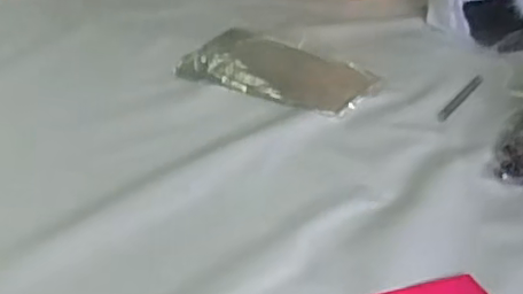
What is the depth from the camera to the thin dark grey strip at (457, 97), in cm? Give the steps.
Edges: (481, 76), (438, 120)
True size across the view ≈ 8.9 cm
Apparent size = √((481 - 438)² + (120 - 76)²) = 62 px
Focal length ≈ 710 px
Distance = focal length · true size / apparent size = 710 · 8.9 / 62 = 101.9 cm
